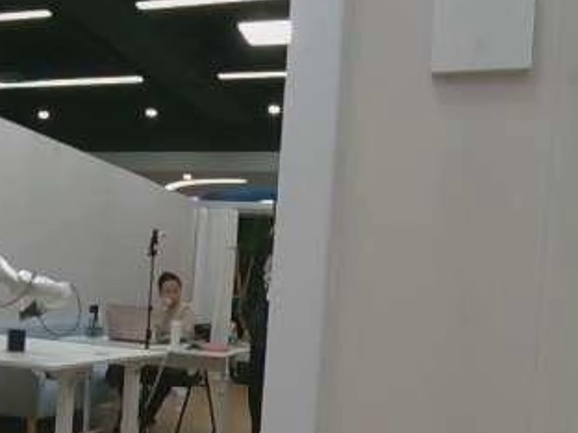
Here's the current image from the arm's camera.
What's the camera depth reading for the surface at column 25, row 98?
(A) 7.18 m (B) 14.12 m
(A)
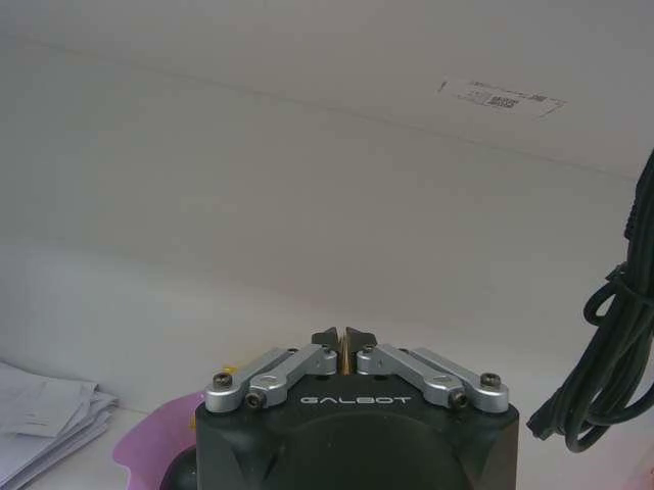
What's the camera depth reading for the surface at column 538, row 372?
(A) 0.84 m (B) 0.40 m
(B)
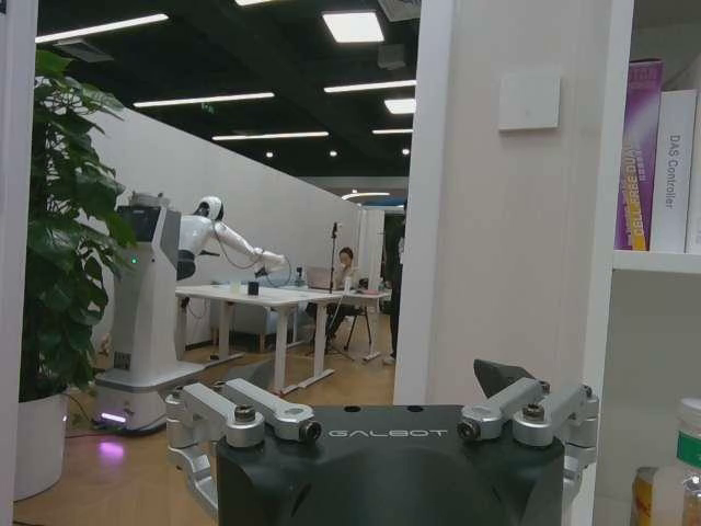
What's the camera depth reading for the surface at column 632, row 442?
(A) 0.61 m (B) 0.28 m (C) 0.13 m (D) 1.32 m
(A)
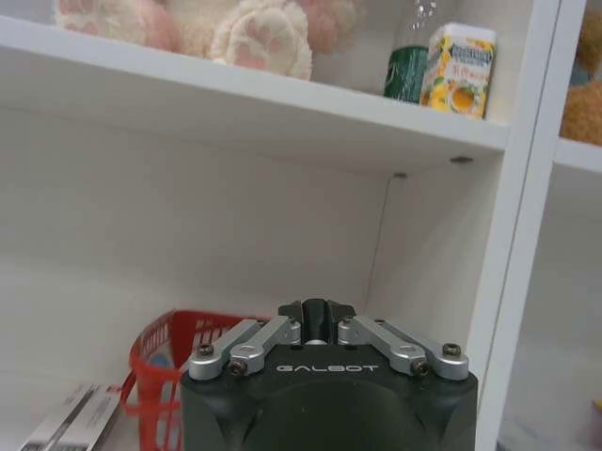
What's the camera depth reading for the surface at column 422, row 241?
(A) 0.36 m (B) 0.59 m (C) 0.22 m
(A)
